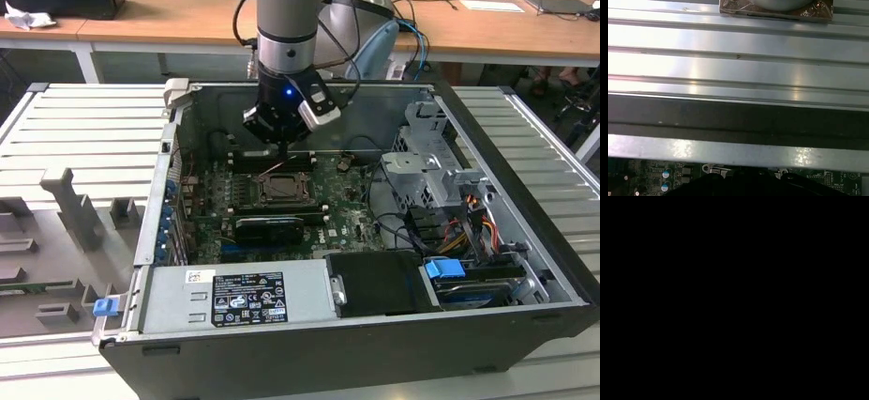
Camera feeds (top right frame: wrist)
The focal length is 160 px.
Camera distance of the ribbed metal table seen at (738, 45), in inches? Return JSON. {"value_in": 9.2}
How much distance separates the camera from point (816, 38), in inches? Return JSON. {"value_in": 9.3}
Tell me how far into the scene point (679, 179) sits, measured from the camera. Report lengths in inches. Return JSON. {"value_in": 7.5}
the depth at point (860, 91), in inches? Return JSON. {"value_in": 9.1}
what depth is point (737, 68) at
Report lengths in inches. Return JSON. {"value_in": 9.1}
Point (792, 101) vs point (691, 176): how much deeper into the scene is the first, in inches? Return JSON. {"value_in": 1.5}
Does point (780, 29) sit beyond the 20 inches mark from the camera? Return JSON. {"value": false}
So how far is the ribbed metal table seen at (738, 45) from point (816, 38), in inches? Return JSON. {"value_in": 4.5}
